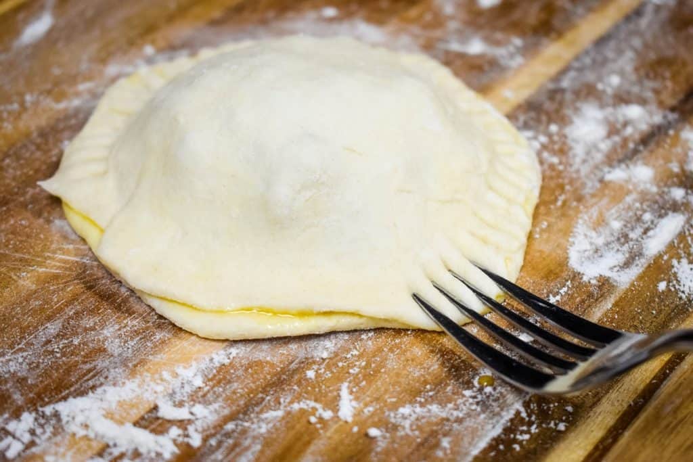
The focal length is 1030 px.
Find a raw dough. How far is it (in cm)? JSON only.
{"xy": [298, 189], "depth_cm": 27.8}
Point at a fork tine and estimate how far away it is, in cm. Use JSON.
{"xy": [557, 314], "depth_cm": 26.7}
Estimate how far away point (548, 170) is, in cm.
32.1
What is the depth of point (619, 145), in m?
0.328
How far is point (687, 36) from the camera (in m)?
0.364
